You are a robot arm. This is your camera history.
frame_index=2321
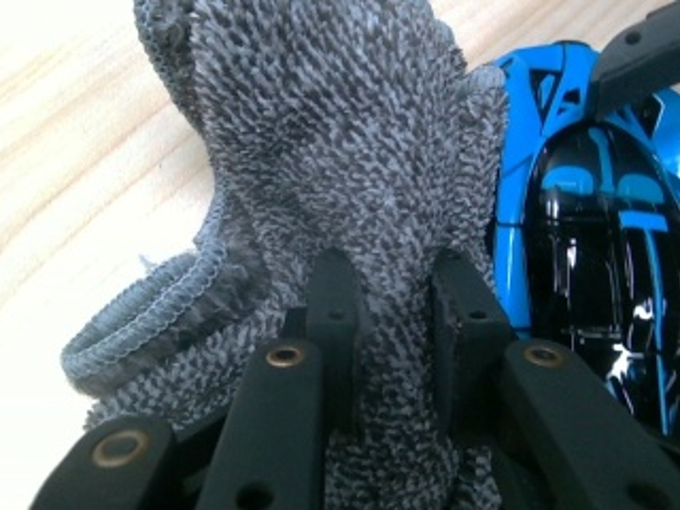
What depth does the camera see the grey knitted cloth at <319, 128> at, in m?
0.080 m
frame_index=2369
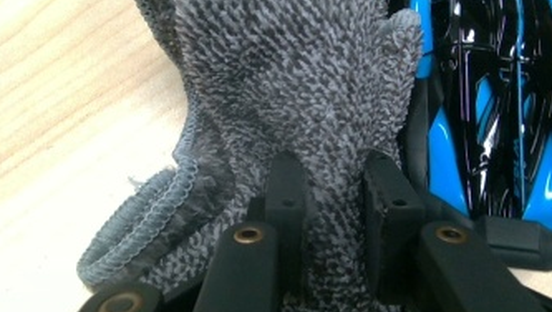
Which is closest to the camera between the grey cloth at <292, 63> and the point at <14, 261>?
the grey cloth at <292, 63>
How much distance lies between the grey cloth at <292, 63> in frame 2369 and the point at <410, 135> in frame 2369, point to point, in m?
0.048 m
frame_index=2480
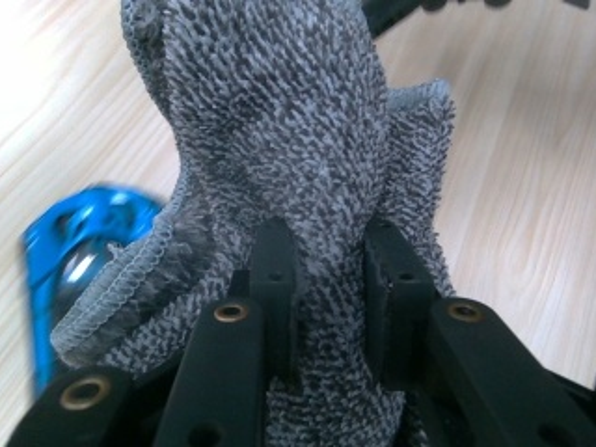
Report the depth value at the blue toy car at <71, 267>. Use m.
0.181 m
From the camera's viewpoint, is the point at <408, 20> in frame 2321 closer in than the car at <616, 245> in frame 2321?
yes
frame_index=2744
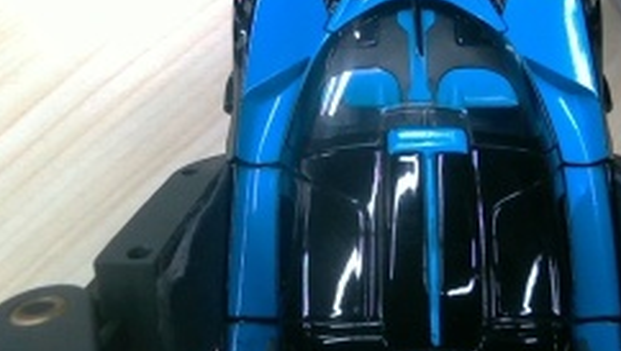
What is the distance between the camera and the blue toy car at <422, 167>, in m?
0.079 m
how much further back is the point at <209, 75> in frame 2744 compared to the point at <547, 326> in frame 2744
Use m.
0.117 m
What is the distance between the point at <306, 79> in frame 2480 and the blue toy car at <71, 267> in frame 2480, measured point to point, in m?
0.155 m
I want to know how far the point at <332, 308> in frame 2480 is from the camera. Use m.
0.085 m
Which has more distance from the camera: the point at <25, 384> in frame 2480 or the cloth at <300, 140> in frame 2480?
the point at <25, 384> in frame 2480
